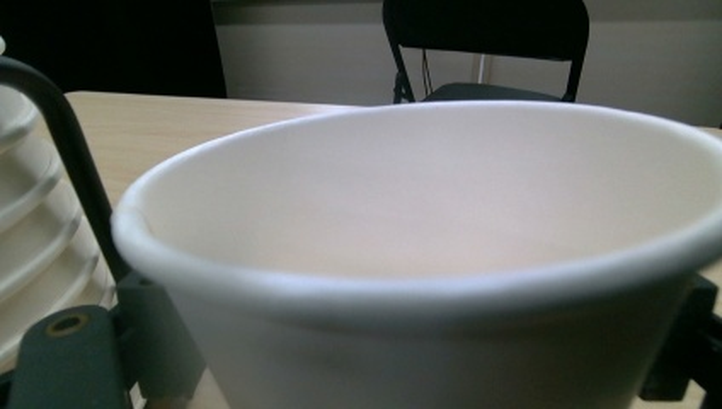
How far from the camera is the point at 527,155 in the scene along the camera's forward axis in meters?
0.10

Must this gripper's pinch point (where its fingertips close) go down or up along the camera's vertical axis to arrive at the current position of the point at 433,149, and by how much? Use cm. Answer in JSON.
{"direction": "up", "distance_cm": 2.2}

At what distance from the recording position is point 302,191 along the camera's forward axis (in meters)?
0.10

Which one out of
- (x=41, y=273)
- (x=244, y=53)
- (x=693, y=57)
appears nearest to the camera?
(x=41, y=273)

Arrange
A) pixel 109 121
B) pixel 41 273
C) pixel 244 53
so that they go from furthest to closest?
pixel 244 53 > pixel 109 121 > pixel 41 273

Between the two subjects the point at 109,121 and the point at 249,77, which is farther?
the point at 249,77

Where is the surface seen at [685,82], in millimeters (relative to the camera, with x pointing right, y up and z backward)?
(1028, 384, -1163)

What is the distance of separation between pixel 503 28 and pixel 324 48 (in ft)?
2.78

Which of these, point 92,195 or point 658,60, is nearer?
point 92,195

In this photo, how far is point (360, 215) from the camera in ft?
0.34

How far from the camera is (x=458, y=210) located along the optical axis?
0.338 feet

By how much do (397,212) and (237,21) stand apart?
1653 mm

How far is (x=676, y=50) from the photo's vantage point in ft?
3.70

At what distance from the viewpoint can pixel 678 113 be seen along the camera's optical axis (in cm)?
121.4

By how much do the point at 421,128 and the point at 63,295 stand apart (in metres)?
0.10

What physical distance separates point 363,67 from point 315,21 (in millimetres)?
244

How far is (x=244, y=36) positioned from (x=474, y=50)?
107.0cm

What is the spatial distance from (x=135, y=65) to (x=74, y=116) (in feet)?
3.85

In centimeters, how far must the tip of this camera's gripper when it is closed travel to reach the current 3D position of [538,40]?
77.7

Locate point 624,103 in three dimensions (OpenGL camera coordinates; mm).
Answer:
(894, 342, -1244)

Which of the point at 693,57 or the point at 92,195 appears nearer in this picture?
the point at 92,195

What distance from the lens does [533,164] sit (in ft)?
0.31

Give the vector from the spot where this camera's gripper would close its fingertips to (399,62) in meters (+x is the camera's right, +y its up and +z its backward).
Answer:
(0.096, 0.387, -0.878)

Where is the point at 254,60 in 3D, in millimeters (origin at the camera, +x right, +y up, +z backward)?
(-446, 606, -1559)

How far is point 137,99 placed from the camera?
48.3 cm

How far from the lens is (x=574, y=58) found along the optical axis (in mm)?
719

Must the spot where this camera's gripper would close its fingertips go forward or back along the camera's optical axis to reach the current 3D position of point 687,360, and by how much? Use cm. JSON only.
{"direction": "back", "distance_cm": 4.2}
